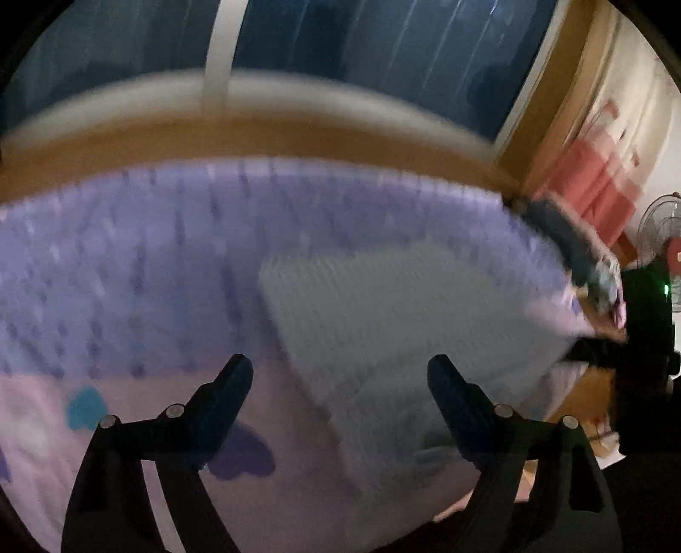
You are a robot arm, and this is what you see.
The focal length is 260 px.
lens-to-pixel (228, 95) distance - 31.2 centimeters.
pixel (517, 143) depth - 50.3 centimeters.
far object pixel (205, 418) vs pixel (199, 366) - Pixel (199, 366).
